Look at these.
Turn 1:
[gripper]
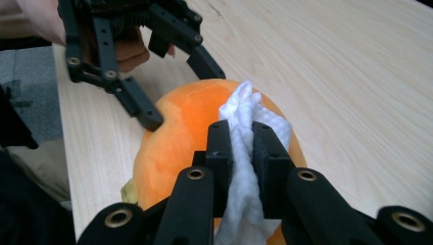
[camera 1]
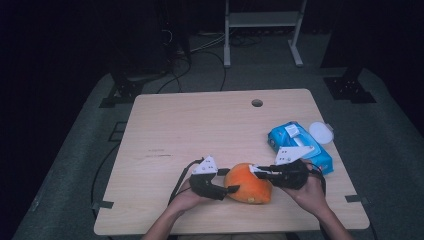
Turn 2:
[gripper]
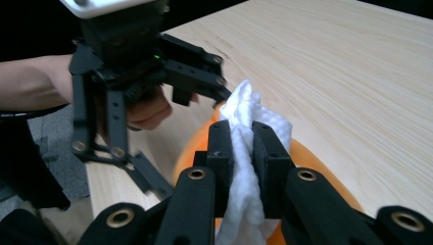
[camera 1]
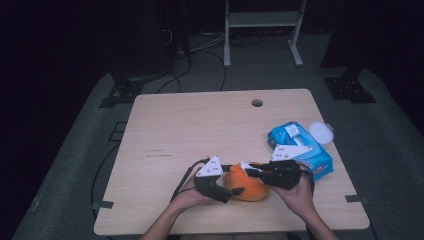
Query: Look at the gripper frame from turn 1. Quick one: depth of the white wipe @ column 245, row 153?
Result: The white wipe @ column 245, row 153 sits about 8.6 cm away.
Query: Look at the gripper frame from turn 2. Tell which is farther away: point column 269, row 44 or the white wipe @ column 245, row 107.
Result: The farther one is point column 269, row 44.
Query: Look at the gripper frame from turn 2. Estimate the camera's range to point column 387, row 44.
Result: About 35.7 cm.
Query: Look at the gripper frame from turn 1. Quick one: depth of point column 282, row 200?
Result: That's 7.1 cm.
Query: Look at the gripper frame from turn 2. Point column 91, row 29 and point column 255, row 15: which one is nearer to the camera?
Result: Looks like point column 91, row 29.
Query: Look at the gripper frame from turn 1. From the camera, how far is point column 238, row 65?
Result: The camera is 30.0 cm from point column 238, row 65.
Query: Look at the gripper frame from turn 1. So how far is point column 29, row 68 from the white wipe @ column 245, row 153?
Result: It comes to 170.6 cm.
